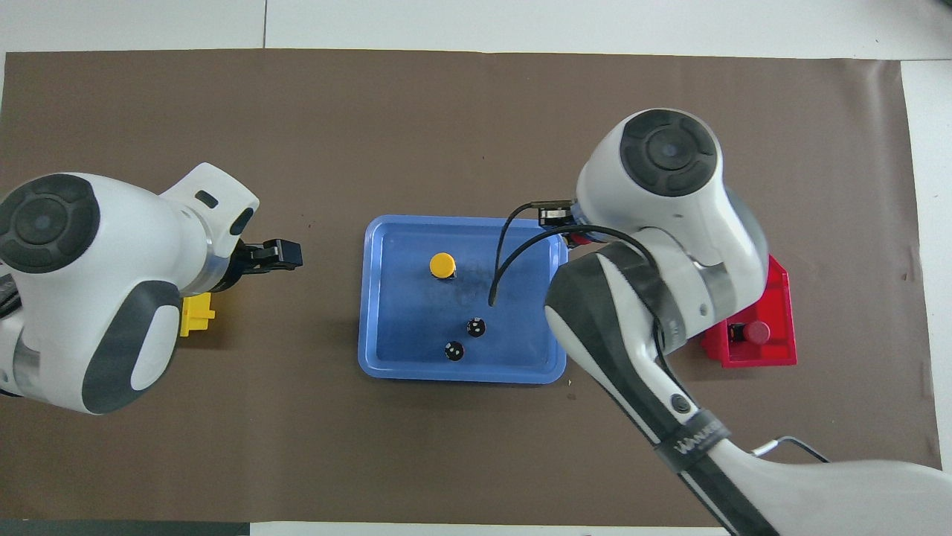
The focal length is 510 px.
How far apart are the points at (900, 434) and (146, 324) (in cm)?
105.1
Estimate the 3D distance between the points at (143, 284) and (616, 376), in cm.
35.7
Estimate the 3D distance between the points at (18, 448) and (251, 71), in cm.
72.3
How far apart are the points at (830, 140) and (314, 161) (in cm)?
89.4
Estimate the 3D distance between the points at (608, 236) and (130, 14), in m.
0.962
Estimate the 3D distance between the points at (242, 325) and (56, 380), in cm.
49.8
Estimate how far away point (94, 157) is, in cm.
88.4
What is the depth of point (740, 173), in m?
0.878
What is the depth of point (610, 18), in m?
0.916
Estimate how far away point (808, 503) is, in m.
0.308
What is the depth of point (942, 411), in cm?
83.3
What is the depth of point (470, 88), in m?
0.894
